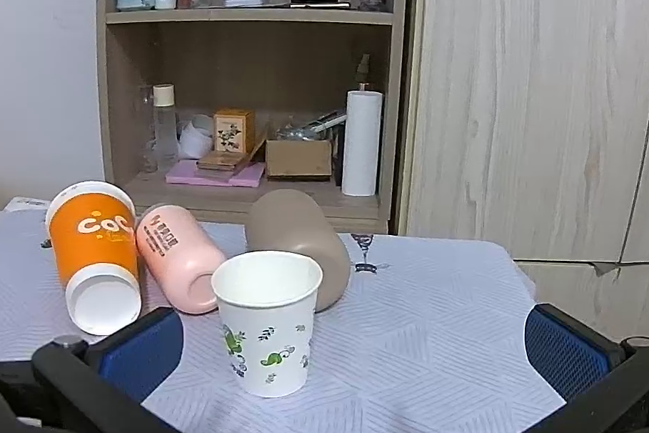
If a scanner moves across this frame right to left, which of the orange cup at x=91, y=216 or the paper cup at x=253, y=278 gets scanned earlier? The paper cup
For someone opposite the camera, to bring the orange cup at x=91, y=216 closer to the paper cup at x=253, y=278, should I say move it to your left or right? Left
To slide the pink bottle at x=181, y=259 to the nearest side edge of the photo, which way should it move, right or left? Left
